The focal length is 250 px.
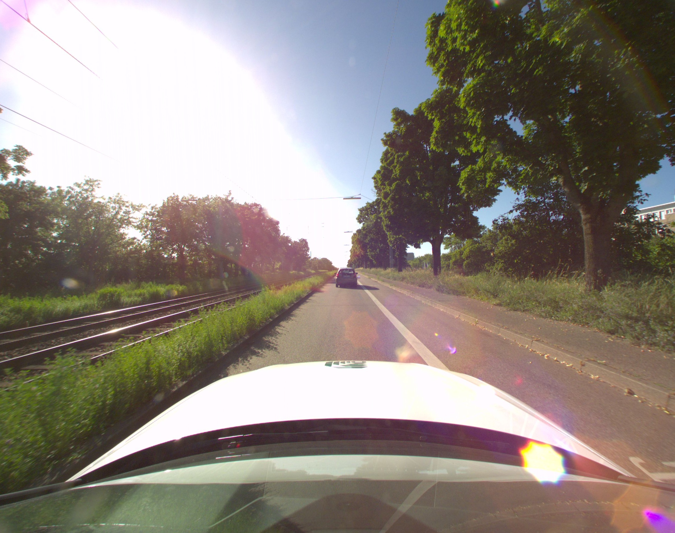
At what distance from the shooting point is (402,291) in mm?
15555

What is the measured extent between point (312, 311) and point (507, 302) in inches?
247

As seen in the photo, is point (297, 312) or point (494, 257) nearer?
point (297, 312)

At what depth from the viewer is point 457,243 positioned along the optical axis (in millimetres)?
61554

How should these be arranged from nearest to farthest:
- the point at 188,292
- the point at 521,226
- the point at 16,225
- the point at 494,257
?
the point at 521,226 < the point at 188,292 < the point at 494,257 < the point at 16,225

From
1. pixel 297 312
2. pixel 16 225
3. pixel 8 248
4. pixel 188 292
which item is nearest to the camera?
pixel 297 312

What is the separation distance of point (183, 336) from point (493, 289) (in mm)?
9869

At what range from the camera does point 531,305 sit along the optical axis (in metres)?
7.36

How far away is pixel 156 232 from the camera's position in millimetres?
32348

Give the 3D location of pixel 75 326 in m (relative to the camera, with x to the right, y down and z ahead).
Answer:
(-8.27, 1.88, 7.83)

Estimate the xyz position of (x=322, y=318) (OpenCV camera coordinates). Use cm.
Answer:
(-61, 157, 756)

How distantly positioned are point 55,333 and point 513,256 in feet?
62.2

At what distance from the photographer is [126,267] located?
28.2m

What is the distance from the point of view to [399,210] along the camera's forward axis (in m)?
17.0

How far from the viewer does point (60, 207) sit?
21063 millimetres

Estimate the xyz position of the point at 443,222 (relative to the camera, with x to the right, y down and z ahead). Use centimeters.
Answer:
(685, -283, 1711)

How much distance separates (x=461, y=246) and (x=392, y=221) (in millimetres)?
50303

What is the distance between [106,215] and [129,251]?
630 cm

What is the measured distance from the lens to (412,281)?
1932cm

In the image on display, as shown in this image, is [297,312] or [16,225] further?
[16,225]

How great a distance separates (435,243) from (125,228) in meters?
30.1

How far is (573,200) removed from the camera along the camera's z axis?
695 centimetres

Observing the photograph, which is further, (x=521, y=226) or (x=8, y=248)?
(x=8, y=248)
